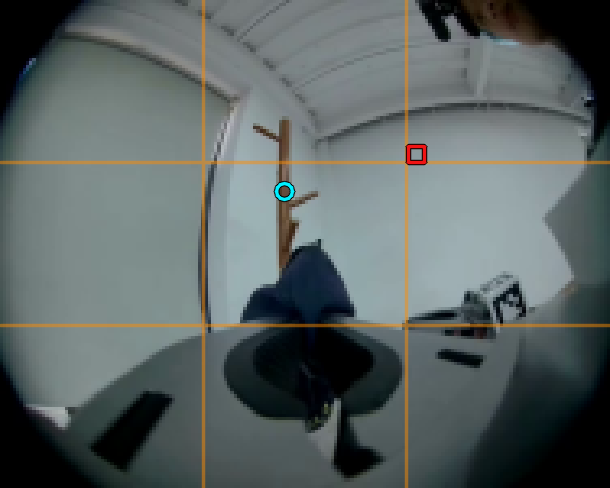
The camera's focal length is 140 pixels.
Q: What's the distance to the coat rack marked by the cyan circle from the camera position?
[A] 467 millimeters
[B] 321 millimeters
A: [B]
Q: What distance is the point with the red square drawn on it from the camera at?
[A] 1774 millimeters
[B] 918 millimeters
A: [B]
